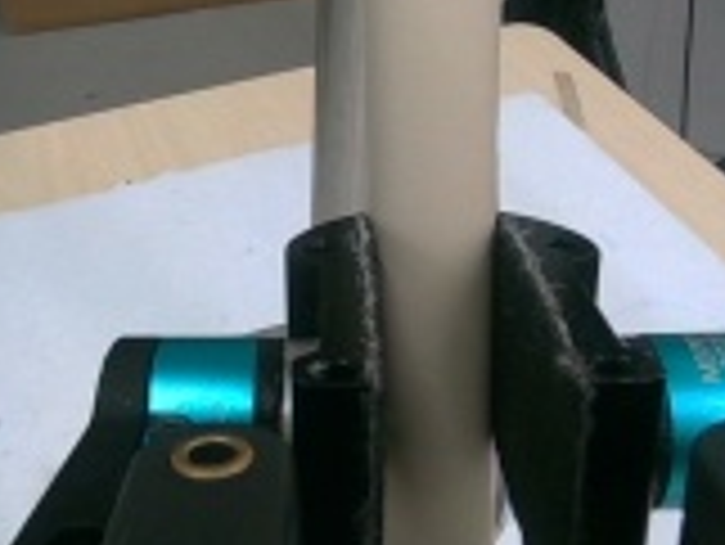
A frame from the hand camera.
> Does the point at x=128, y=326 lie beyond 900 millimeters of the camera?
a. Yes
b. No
b
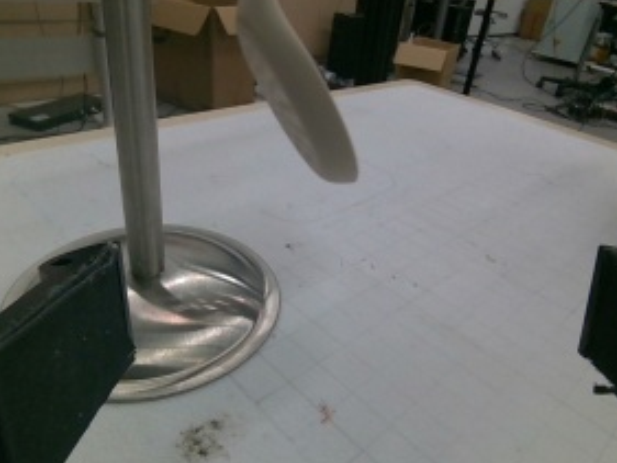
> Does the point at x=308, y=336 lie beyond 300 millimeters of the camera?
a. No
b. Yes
a
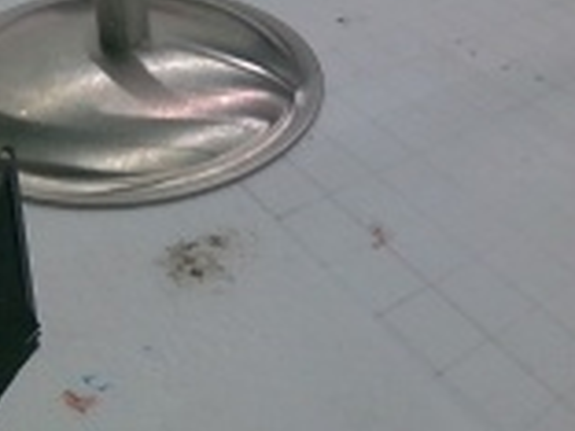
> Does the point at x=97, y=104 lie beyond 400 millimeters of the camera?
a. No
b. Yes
a
